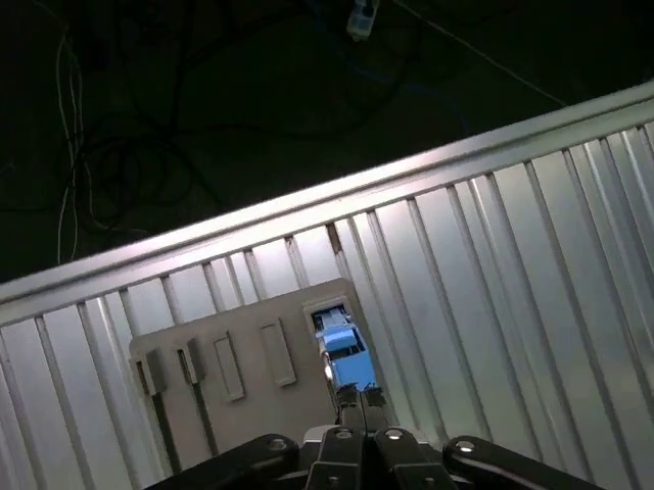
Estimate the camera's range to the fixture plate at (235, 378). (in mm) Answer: around 351 mm
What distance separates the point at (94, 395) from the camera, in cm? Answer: around 36.1 cm
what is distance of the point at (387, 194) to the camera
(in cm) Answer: around 37.9 cm
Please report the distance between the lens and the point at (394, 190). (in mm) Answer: around 379 mm
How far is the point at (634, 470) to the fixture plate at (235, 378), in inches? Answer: around 15.0 in
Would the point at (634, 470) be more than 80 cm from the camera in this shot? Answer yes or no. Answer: no
